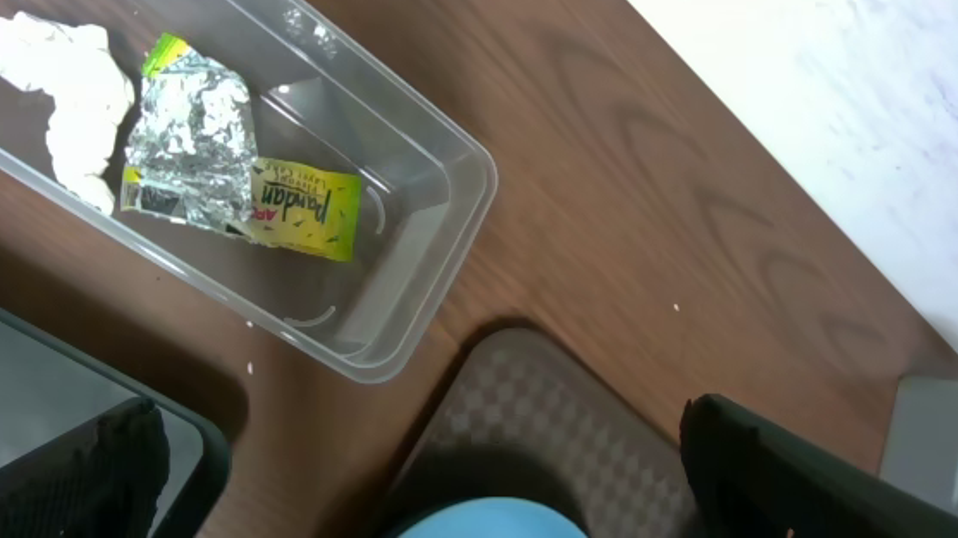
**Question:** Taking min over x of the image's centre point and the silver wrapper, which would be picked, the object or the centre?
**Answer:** the object

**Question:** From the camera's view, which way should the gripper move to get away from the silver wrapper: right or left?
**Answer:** right

